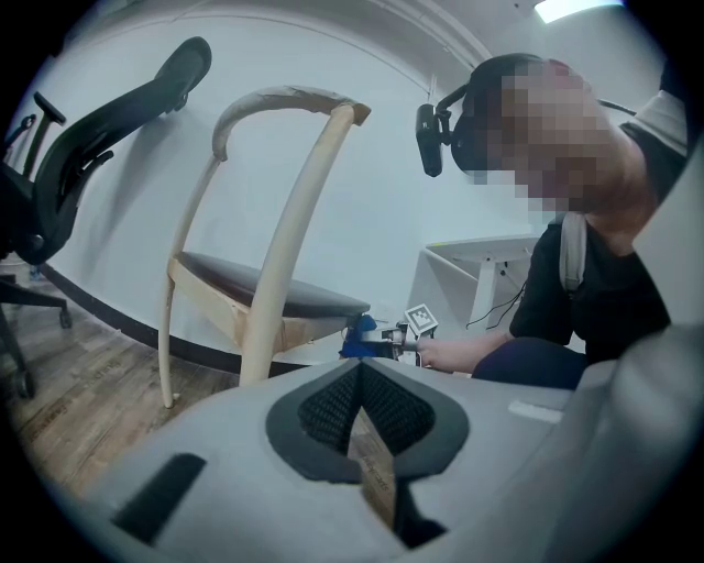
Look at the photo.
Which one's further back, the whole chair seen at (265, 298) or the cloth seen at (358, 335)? The cloth
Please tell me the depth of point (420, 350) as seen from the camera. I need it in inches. 13.6in
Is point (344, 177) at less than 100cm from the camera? Yes
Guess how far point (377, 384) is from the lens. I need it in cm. 9.1cm
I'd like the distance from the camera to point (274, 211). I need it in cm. 56.0cm
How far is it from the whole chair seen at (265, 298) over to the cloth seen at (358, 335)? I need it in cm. 28.3cm
